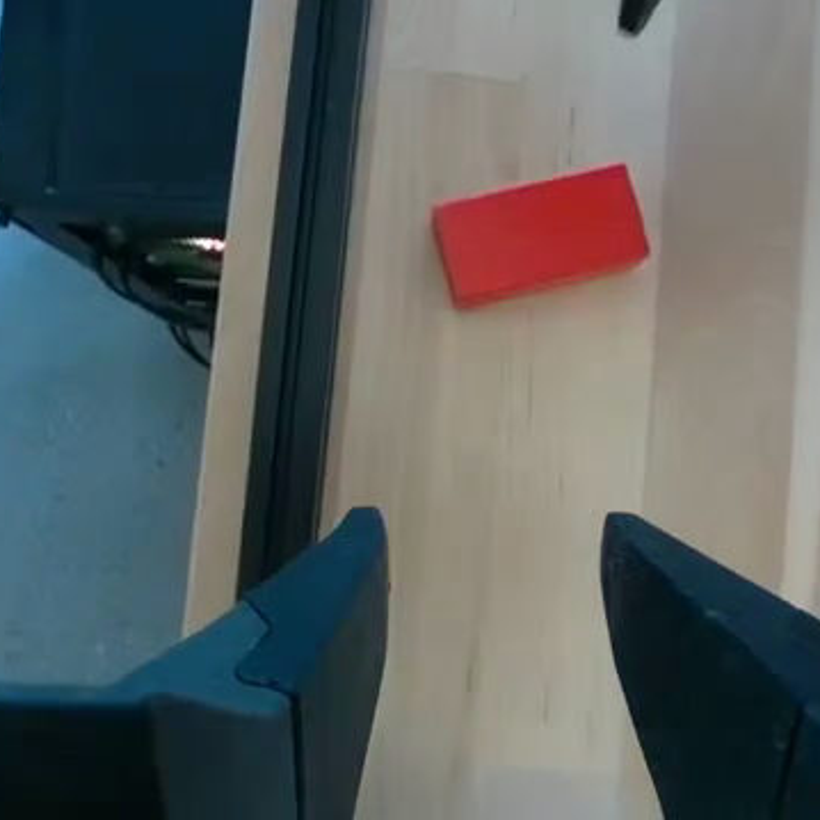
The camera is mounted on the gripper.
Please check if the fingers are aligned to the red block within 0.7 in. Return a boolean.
false

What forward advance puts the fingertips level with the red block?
5.1 in

